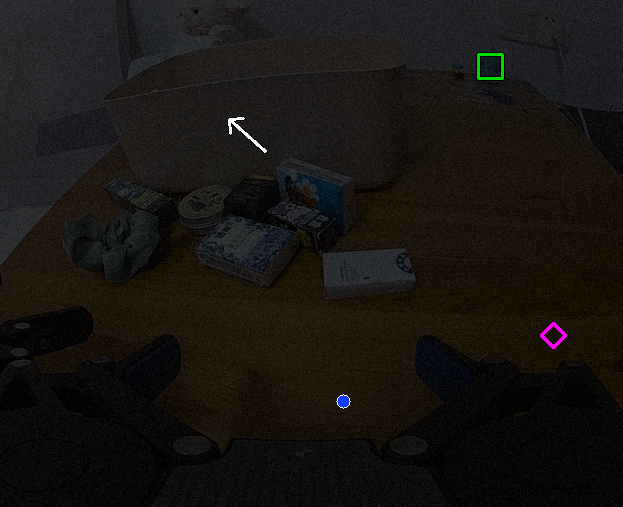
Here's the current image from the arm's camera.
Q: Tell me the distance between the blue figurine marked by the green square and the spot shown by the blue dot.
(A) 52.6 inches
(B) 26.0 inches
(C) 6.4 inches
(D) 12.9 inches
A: (B)
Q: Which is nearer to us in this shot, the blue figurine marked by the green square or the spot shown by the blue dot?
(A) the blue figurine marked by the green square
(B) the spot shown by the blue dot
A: (B)
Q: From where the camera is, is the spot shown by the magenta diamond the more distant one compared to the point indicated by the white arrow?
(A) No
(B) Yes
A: (A)
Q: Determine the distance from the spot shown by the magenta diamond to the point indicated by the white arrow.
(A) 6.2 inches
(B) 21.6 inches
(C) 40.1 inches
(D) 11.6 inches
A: (D)
